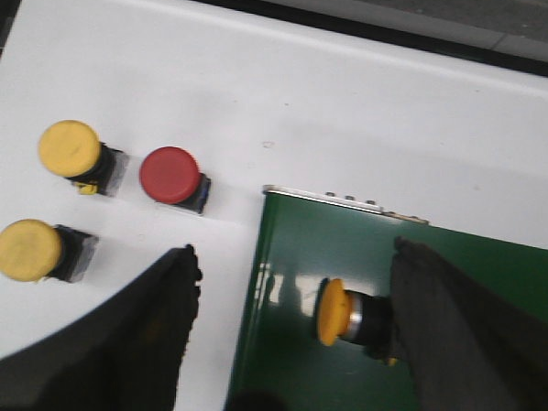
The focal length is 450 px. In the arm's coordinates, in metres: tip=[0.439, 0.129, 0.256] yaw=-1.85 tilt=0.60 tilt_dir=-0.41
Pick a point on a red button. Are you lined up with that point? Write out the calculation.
Red button: pixel (169, 175)
Spot straight below the gripper: (258, 287)
Offset right in the picture ≈ -0.060 m
Offset up in the picture ≈ 0.069 m
Picture right, in the arm's axes = (cos(yaw), sin(yaw)) = (cos(-1.85), sin(-1.85)) = (-0.276, -0.961)
Picture up, in the arm's axes = (-sin(yaw), cos(yaw)) = (0.961, -0.276)
Move = offset right × picture right + offset up × picture up = -0.060 × (-0.276, -0.961) + 0.069 × (0.961, -0.276) = (0.083, 0.039) m
Target = tip + move = (0.439, 0.129) + (0.083, 0.039) = (0.522, 0.168) m
Distance to move = √(0.083² + 0.039²) = 0.092 m
Lined up (within 0.02 m)? 0.092 ≥ 0.02, so no
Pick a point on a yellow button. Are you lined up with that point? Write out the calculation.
Yellow button: pixel (29, 242)
Spot straight below the gripper: (258, 287)
Offset right in the picture ≈ -0.140 m
Offset up in the picture ≈ 0.023 m
Picture right, in the arm's axes = (cos(yaw), sin(yaw)) = (cos(-1.85), sin(-1.85)) = (-0.276, -0.961)
Picture up, in the arm's axes = (-sin(yaw), cos(yaw)) = (0.961, -0.276)
Move = offset right × picture right + offset up × picture up = -0.140 × (-0.276, -0.961) + 0.023 × (0.961, -0.276) = (0.061, 0.128) m
Target = tip + move = (0.439, 0.129) + (0.061, 0.128) = (0.500, 0.257) m
Distance to move = √(0.061² + 0.128²) = 0.142 m
Lined up (within 0.02 m)? 0.142 ≥ 0.02, so no
